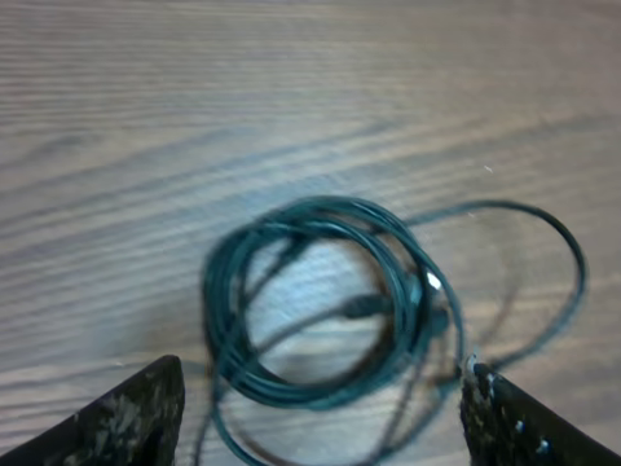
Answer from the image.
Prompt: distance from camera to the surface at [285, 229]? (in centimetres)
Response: The surface at [285, 229] sits about 23.8 cm away.

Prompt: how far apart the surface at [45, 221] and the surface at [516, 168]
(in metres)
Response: Estimated: 0.286 m.

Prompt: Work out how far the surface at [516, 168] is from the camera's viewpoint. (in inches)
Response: It's 11.0 in away.

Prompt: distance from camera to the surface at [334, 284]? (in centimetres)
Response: 24.4 cm or so.

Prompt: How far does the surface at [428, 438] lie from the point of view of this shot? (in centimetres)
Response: Its depth is about 23.8 cm.

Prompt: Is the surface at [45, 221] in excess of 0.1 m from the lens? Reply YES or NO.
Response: YES

